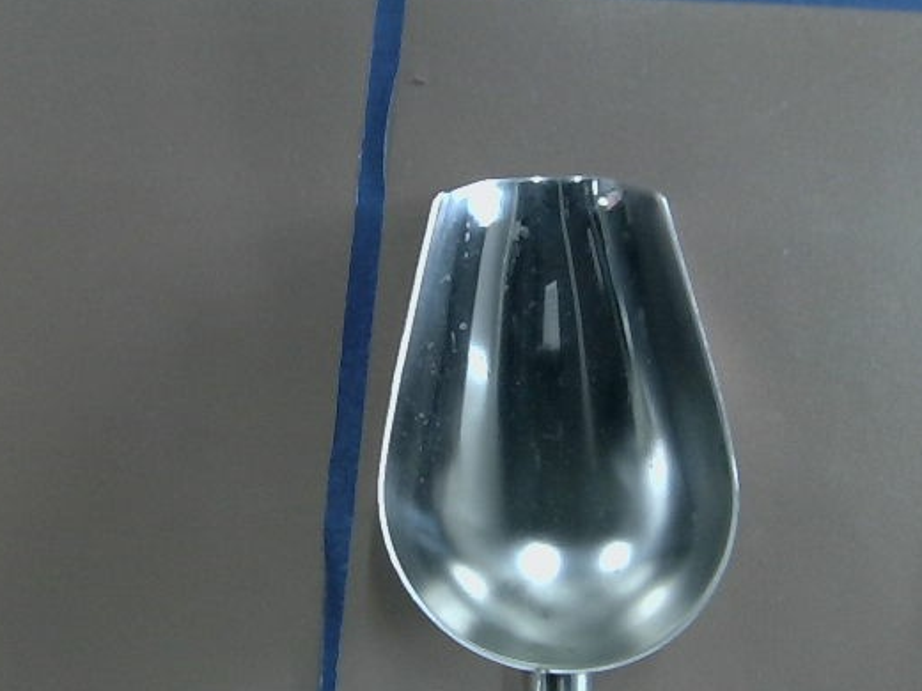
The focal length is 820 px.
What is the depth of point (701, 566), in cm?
24.0
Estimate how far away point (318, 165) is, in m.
0.28
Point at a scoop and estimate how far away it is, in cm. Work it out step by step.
Pixel: (557, 484)
Edge pixels: (380, 478), (734, 478)
Size in the image = 734 - 380 = 354 px
Real size ≈ 10.8 cm
Distance = focal length * real size / size in the image = 820 * 10.8 / 354 = 25.0 cm
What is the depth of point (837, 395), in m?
0.26
